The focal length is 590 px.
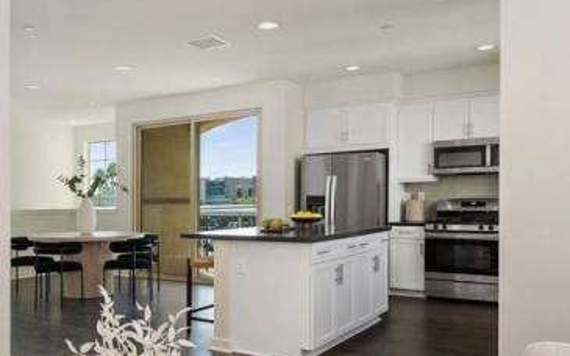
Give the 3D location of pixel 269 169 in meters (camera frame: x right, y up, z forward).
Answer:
(-0.25, 0.11, 7.85)

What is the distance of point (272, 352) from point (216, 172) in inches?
171

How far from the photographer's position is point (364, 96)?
305 inches

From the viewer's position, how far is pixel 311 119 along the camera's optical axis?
8.08 metres

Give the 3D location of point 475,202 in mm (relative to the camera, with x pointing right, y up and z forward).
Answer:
(2109, -289, 7292)

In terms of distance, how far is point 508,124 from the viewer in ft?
11.6

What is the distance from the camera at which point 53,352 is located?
421cm

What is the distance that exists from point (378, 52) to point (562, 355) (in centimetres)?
471

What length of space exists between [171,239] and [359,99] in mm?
3362

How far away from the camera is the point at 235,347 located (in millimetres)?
4506

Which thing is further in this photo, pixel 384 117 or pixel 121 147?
pixel 121 147

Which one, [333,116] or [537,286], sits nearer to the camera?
[537,286]

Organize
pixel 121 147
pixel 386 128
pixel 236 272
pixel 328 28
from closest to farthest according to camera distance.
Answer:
1. pixel 236 272
2. pixel 328 28
3. pixel 386 128
4. pixel 121 147

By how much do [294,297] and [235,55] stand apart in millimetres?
3053

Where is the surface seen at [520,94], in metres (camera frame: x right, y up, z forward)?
(1.24, 0.45, 3.52)

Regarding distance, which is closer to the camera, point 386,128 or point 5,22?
point 5,22

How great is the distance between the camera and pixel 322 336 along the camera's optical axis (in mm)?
4484

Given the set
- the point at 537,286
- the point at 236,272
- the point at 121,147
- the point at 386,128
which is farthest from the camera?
the point at 121,147

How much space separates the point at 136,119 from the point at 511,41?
6.29 m

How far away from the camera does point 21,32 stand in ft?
16.7

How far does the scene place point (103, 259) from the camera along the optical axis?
6.58 m

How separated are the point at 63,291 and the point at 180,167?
280 centimetres

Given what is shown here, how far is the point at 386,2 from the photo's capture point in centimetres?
492
